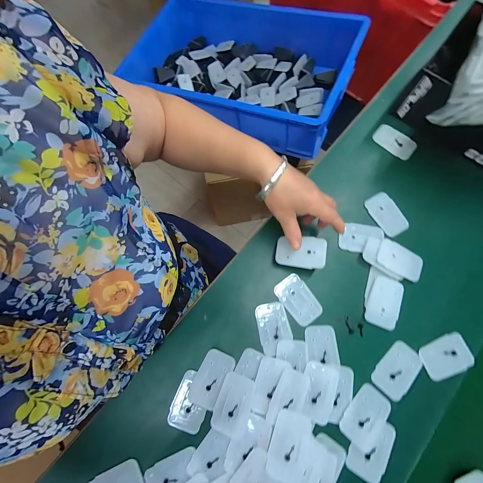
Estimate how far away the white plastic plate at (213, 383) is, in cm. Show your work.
Endpoints: (224, 352), (197, 405)
Real size ≈ 8.1 cm
Apparent size = √((224 − 197)² + (405 − 352)²) = 59 px
Focal length ≈ 250 px
Depth = focal length × real size ÷ apparent size = 250 × 8.1 ÷ 59 = 34.3 cm
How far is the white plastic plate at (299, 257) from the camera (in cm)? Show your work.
Endpoints: (275, 249), (326, 255)
Real size ≈ 7.4 cm
Apparent size = √((326 − 275)² + (255 − 249)²) = 51 px
Depth = focal length × real size ÷ apparent size = 250 × 7.4 ÷ 51 = 36.3 cm
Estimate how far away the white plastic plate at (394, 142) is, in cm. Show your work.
Endpoints: (376, 129), (412, 154)
Real size ≈ 7.7 cm
Apparent size = √((412 − 376)² + (154 − 129)²) = 44 px
Depth = focal length × real size ÷ apparent size = 250 × 7.7 ÷ 44 = 43.8 cm
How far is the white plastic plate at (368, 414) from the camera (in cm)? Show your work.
Endpoints: (383, 396), (352, 444)
Real size ≈ 7.5 cm
Apparent size = √((383 − 352)² + (444 − 396)²) = 57 px
Depth = focal length × real size ÷ apparent size = 250 × 7.5 ÷ 57 = 32.9 cm
